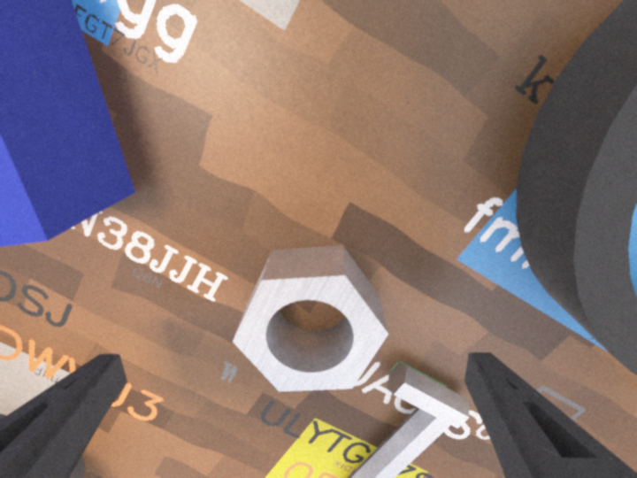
In this image, the depth of the hex key at (416,424) is roughly 11 cm.
The depth of the nut at (307,349) is 10 cm.
A straight line from the hex key at (416,424) to the nut at (307,349) would be 4 cm long.
In this image, the depth of the surface at (97,15) is roughly 8 cm.
Looking through the camera, the surface at (599,21) is about 8 cm away.
The surface at (619,394) sits 11 cm from the camera.
Looking through the camera, the surface at (194,26) is about 8 cm away.
In the real scene, the surface at (382,401) and the surface at (97,15) are separated by 12 cm, point to point.
